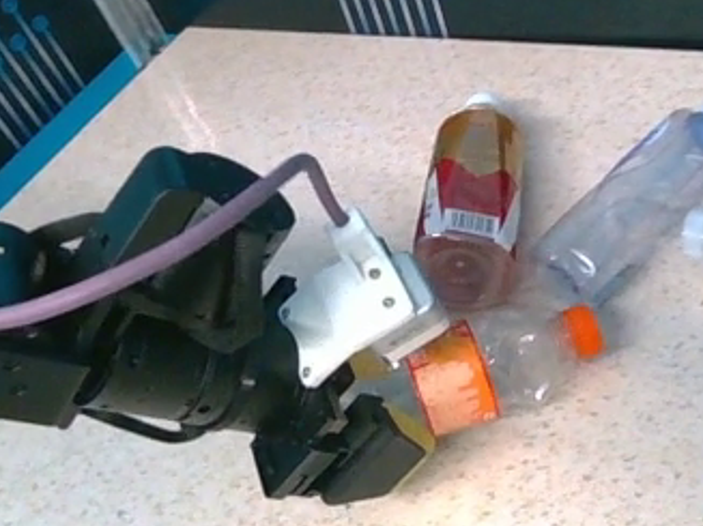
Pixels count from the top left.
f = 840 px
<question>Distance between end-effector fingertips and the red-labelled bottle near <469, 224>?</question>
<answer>About 434 mm.</answer>
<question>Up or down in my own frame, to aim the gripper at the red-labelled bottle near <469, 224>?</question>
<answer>Down.</answer>
